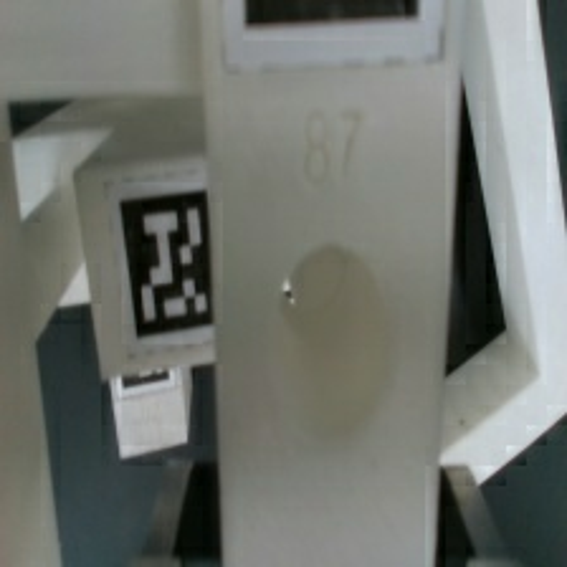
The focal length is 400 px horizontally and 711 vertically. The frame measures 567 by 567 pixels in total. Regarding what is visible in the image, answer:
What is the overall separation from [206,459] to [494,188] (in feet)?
0.555

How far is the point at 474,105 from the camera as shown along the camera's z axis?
0.612 ft

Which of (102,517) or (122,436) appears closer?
(122,436)

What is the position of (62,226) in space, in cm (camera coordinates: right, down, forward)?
(-6.1, -0.8, 10.9)

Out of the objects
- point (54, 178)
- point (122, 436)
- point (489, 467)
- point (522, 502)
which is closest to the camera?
point (54, 178)

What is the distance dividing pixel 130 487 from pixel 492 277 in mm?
208

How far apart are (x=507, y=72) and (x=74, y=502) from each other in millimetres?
246

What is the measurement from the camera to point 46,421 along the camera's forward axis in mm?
212

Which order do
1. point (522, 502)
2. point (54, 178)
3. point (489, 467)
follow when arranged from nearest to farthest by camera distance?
1. point (54, 178)
2. point (489, 467)
3. point (522, 502)

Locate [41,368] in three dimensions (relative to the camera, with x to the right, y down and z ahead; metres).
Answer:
(-0.126, 0.026, 0.205)

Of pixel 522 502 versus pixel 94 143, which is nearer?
pixel 94 143

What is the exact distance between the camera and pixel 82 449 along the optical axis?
0.217 metres

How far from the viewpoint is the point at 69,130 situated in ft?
0.389

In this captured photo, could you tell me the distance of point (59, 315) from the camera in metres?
0.201

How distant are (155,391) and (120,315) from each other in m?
0.088

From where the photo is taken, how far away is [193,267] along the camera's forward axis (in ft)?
0.316

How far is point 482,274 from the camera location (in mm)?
214

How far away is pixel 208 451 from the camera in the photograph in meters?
0.224

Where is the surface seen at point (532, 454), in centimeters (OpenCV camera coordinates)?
(14.7, 5.9, 24.1)

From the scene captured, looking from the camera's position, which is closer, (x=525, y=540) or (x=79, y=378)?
(x=79, y=378)

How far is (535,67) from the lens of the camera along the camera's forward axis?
0.536ft

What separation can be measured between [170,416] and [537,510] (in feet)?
0.740
